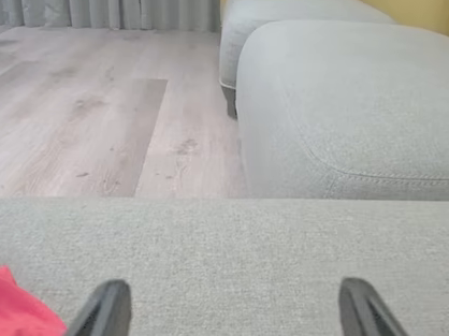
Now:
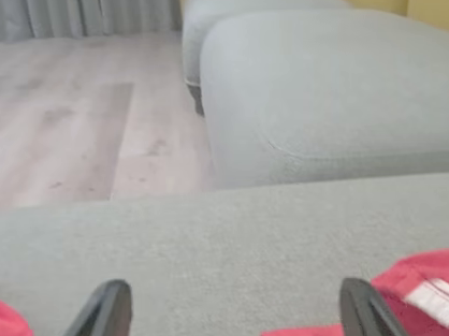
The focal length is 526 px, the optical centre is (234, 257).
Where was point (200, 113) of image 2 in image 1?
[233, 116]
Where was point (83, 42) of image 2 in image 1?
[119, 35]
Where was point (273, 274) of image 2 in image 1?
[327, 297]
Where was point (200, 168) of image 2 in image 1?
[228, 171]
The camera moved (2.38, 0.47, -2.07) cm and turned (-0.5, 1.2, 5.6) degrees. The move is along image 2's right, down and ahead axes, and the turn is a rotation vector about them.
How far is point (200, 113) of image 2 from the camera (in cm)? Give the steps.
In image 1: (233, 116)
Lens distortion: small
Without the rotation = (233, 116) rotated by (0.5, -1.2, -5.6) degrees = (208, 112)
Disparity in x = 208 − 200 = 8 px, too small to triangulate
Depth by eye ≈ 185.9 cm
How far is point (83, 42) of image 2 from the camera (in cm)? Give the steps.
In image 1: (119, 35)
Lens distortion: small
Without the rotation = (119, 35) rotated by (0.5, -1.2, -5.6) degrees = (85, 41)
Disparity in x = 85 − 83 = 2 px, too small to triangulate
Depth by eye ≈ 323.6 cm
